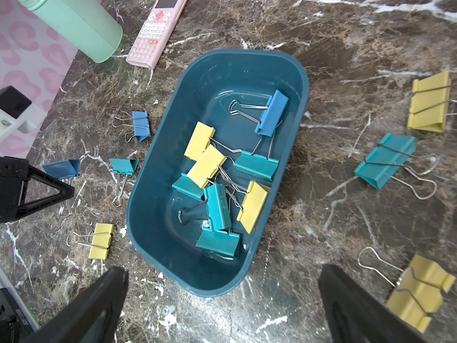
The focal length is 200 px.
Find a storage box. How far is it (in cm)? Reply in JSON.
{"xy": [158, 232], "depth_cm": 26.9}
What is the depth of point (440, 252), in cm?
17.7
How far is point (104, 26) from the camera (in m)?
0.448
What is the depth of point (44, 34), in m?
0.532
